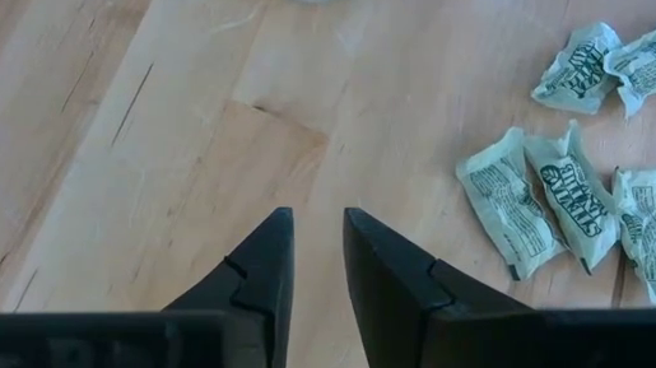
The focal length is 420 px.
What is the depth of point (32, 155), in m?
0.156
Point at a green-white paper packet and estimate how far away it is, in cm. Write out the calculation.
Location: (492, 175)
Edge pixels: (487, 147), (544, 262)
Size in the image = √((544 − 487)² + (262 − 147)²) = 128 px
True size ≈ 5.0 cm
Distance from the camera = focal length × true size ÷ size in the image = 420 × 5.0 ÷ 128 = 16.4 cm
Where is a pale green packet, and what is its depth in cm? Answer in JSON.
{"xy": [642, 186], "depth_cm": 17.5}
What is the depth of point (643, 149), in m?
0.181
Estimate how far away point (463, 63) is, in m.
0.181
